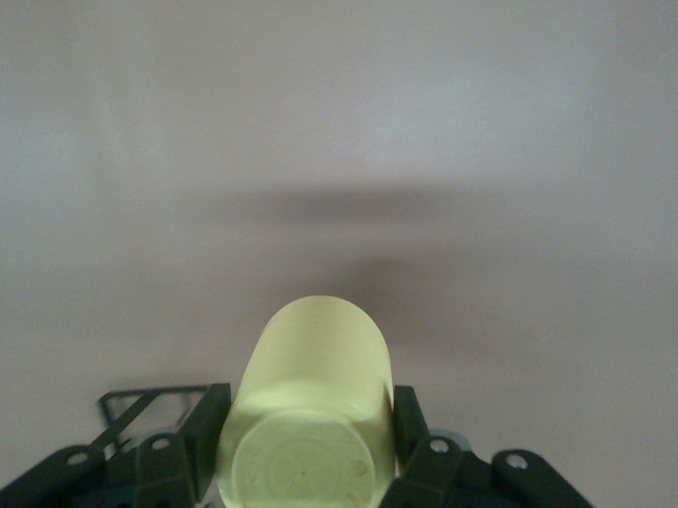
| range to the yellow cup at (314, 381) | 5 in |
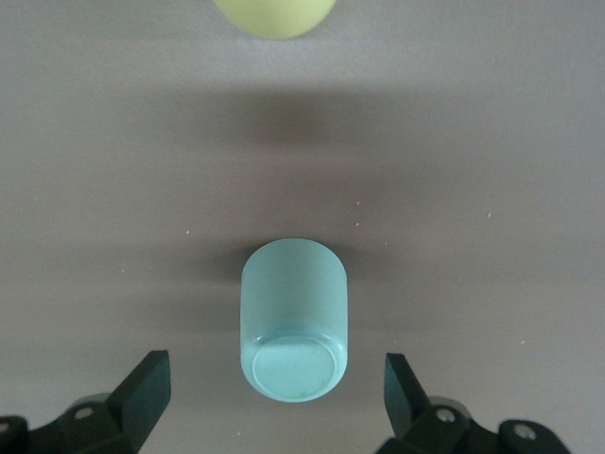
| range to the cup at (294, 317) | 7 in |
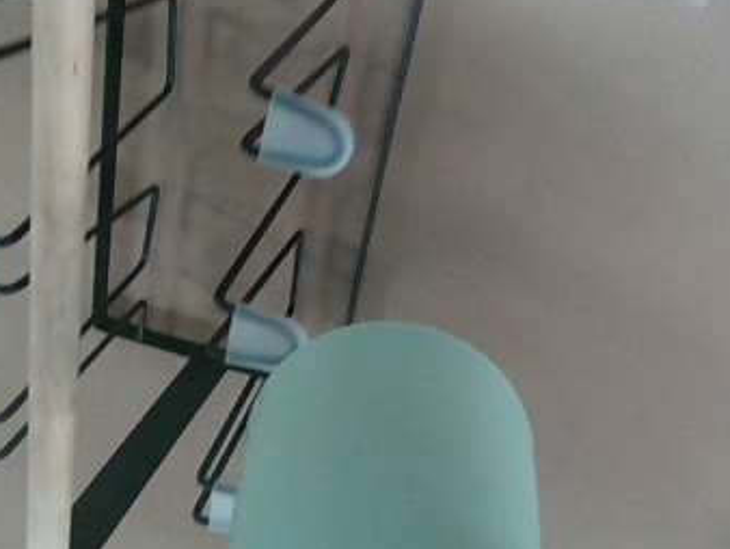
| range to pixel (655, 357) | 16 in |
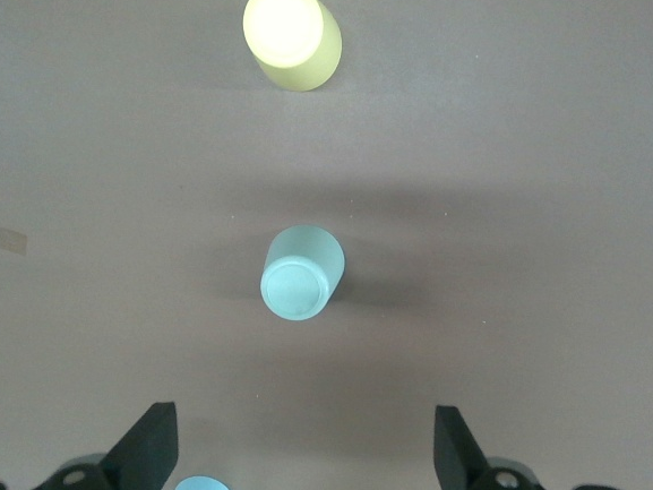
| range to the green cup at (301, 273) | 14 in |
